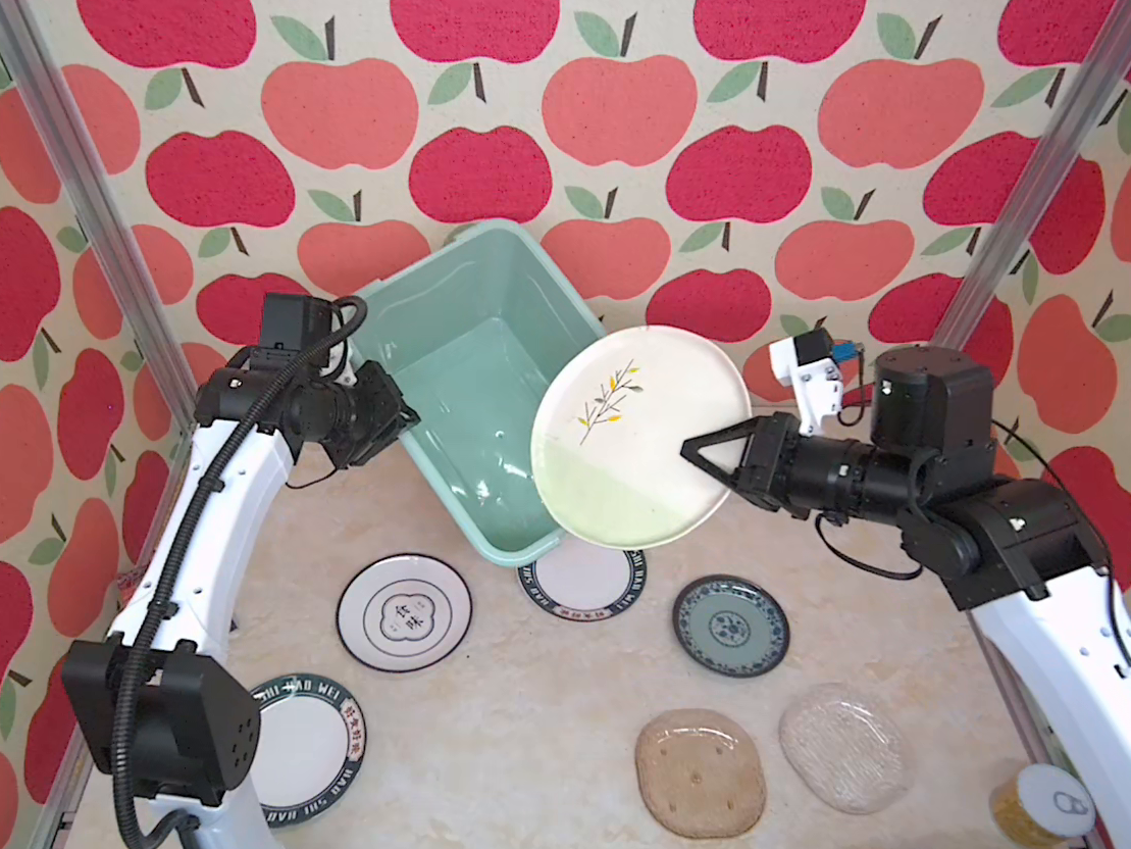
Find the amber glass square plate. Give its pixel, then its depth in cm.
(701, 775), 86.8 cm
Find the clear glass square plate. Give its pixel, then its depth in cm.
(846, 742), 88.9 cm
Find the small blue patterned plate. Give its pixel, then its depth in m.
(735, 627), 0.984 m
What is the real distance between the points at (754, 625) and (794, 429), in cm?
48.5
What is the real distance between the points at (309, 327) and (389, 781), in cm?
52.5
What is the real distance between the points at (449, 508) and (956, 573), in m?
0.467
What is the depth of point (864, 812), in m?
0.827
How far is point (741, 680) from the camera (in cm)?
93.8
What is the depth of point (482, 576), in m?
1.032
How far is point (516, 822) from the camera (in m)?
0.834
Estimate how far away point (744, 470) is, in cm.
57.3
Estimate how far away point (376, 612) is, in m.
0.998
